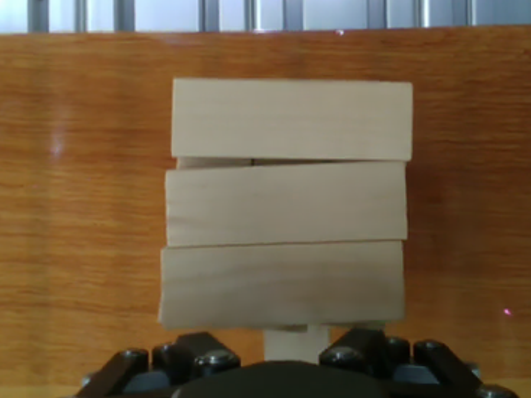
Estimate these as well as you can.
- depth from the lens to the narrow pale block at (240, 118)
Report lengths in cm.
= 20.3
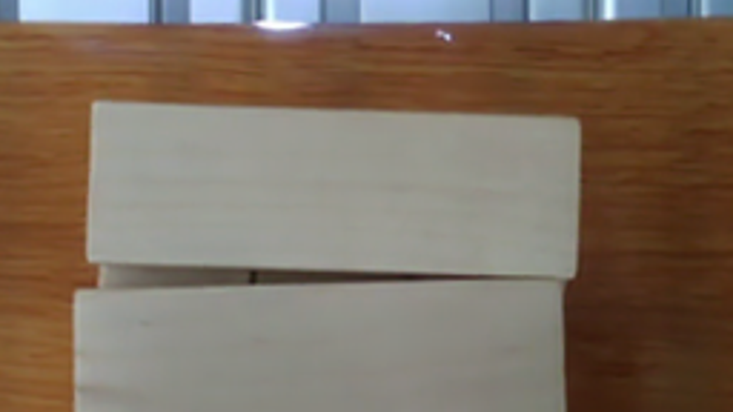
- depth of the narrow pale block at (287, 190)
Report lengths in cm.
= 19.8
